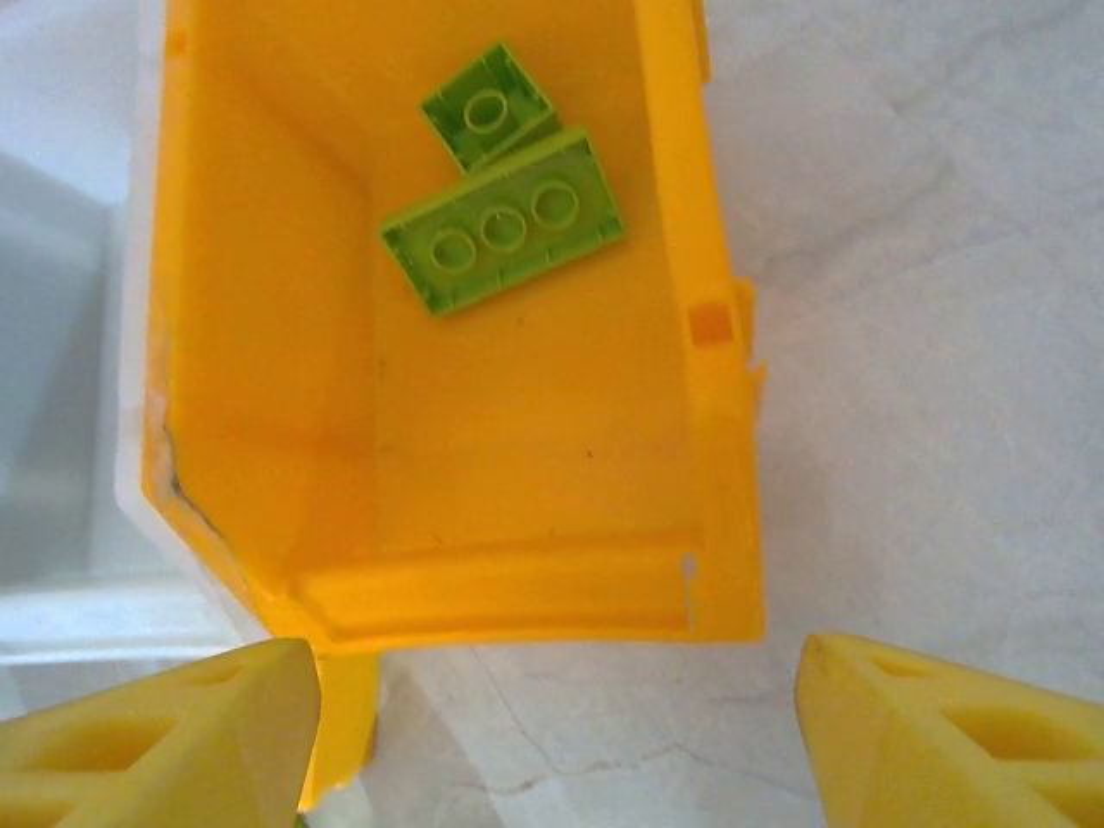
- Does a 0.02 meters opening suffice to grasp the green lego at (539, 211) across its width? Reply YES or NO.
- NO
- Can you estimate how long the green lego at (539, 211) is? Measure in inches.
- It measures roughly 2.5 inches.
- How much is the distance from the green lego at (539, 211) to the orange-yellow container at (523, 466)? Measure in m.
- ~0.073 meters
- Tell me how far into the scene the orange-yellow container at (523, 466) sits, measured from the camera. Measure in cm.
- It's 19.9 centimeters away.
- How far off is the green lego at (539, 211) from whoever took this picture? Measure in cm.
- The green lego at (539, 211) sits about 19.0 centimeters away.
